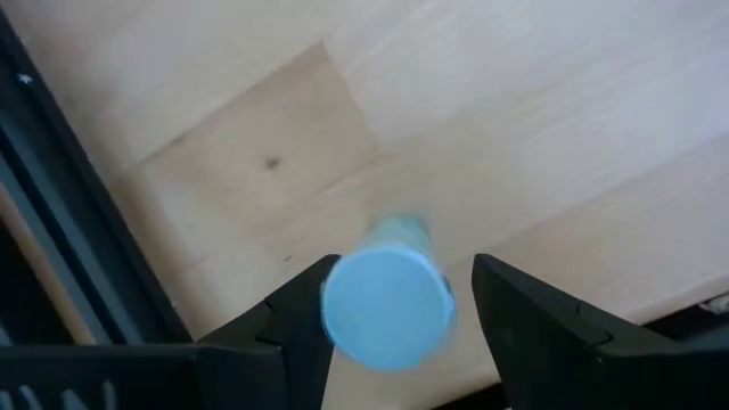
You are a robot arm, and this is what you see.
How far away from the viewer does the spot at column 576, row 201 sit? 127 mm, roughly.
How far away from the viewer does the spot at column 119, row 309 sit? 143 mm, roughly.
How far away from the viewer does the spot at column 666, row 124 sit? 120 mm, roughly.
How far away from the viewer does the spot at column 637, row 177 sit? 123 mm, roughly.
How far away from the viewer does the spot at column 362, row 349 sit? 75 mm, roughly.
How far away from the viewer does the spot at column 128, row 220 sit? 157 mm, roughly.
